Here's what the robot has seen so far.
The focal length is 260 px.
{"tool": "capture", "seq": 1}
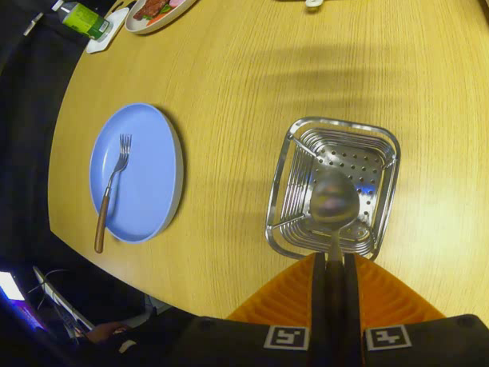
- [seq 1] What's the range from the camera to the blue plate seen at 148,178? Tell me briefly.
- The camera is 35.9 centimetres from the blue plate seen at 148,178.
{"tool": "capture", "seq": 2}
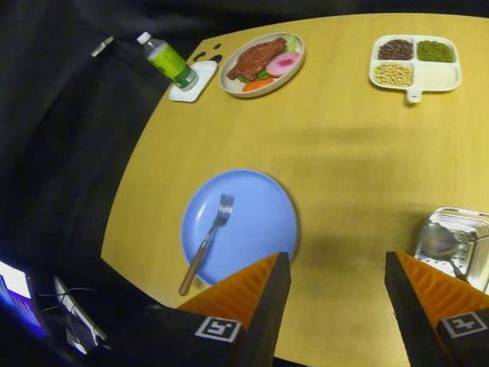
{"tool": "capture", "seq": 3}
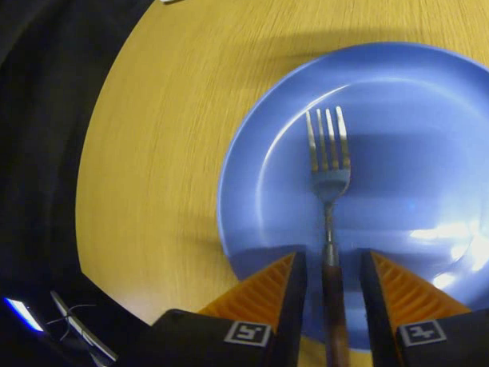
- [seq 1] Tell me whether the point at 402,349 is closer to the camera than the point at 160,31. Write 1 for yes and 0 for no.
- 1
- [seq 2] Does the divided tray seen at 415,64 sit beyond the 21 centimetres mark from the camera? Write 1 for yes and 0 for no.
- 1
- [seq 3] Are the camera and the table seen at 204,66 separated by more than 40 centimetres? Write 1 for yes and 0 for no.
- 0
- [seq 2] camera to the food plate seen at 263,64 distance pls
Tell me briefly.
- I'd say 51.5 centimetres.
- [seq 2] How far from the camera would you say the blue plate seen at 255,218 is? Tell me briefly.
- Close to 39.4 centimetres.
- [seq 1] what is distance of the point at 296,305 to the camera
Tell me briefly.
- The depth is 9.5 centimetres.
